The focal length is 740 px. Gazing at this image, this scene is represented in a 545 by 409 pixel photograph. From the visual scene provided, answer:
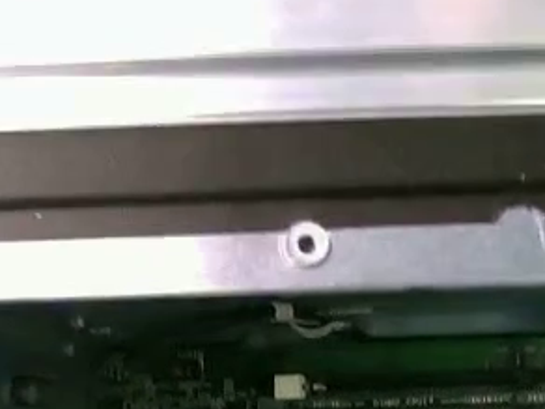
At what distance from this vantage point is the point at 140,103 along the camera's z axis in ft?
0.868

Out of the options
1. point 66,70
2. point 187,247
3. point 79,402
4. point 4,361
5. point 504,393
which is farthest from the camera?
point 66,70

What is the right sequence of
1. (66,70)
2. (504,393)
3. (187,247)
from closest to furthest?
(187,247)
(504,393)
(66,70)

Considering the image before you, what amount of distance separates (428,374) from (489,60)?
119 mm

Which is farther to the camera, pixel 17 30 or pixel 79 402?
pixel 17 30

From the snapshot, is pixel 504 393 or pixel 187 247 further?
pixel 504 393

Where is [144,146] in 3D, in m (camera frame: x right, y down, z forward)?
(-0.014, -0.006, 0.082)

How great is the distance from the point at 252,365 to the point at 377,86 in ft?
0.362

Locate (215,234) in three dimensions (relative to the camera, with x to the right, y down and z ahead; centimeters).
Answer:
(-0.6, 0.3, 8.0)

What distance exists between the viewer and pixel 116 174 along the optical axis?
82 mm

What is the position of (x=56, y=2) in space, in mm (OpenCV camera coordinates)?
(-77, -72, 276)

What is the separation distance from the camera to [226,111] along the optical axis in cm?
26.7

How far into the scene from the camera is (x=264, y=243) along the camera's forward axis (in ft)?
0.262

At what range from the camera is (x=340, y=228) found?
3.15 inches

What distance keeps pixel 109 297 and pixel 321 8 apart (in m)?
0.219

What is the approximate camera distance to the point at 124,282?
80 millimetres

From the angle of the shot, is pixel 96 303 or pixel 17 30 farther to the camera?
pixel 17 30

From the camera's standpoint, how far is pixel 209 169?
81 millimetres

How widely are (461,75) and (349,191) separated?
20.3cm

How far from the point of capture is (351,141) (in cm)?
8.1

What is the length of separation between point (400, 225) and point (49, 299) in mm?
39

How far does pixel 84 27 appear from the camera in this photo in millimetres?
273
